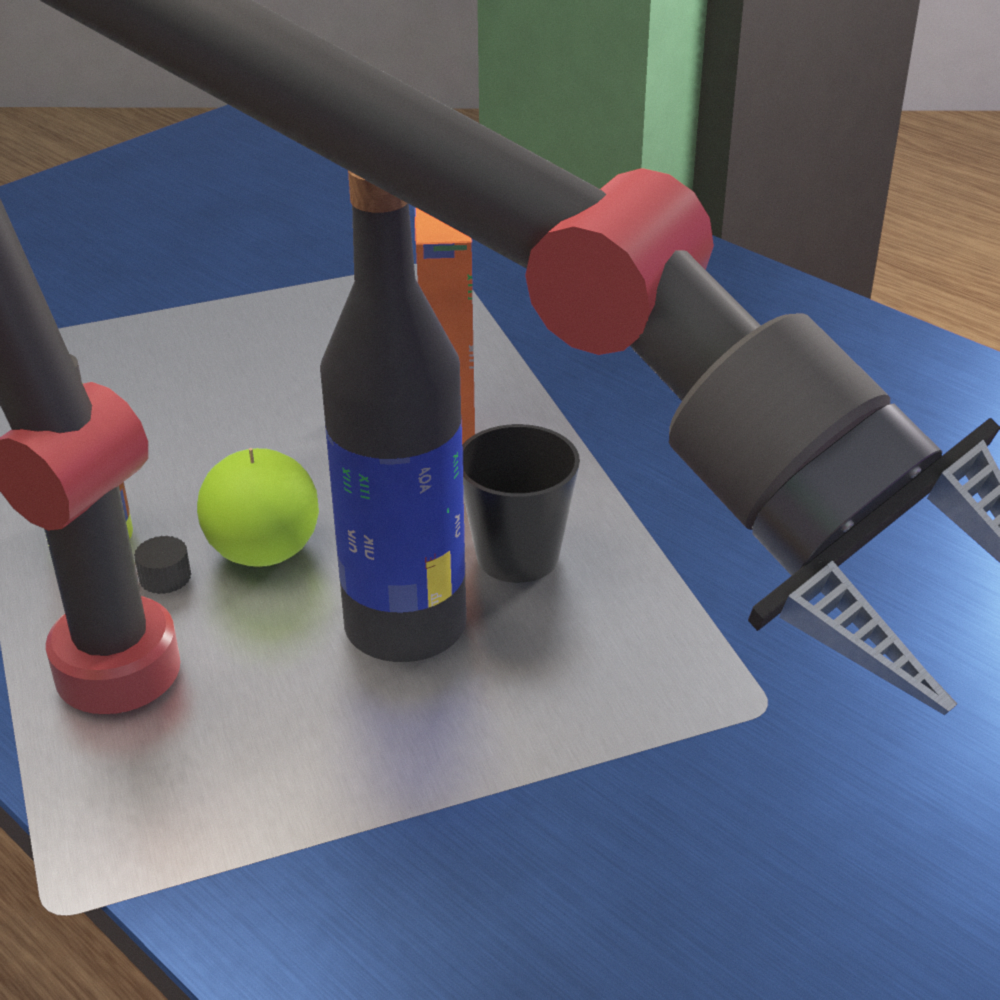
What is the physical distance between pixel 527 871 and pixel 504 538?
22.7 centimetres

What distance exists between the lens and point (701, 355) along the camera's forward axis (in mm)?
575

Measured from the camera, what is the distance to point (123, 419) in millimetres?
784

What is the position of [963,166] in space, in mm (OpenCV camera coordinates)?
(940, -676, 3020)

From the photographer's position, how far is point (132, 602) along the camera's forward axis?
0.840 m

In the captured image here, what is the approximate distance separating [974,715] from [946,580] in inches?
4.71

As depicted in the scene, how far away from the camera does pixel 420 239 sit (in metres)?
0.929

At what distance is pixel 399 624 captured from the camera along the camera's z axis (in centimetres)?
87.4

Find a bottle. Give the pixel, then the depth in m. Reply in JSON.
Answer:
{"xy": [394, 447], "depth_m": 0.796}

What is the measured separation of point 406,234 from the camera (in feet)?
2.473

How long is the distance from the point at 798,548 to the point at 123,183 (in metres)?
1.035

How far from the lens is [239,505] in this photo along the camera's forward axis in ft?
3.010

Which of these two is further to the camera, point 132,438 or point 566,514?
point 566,514

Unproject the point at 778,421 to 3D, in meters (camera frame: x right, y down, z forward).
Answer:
(0.102, -0.029, 0.545)

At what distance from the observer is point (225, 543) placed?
36.56 inches

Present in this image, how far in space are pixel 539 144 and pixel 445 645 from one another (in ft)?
4.176

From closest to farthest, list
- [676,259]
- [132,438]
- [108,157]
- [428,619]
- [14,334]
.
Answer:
[676,259] < [14,334] < [132,438] < [428,619] < [108,157]

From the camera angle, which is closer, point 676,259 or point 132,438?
point 676,259
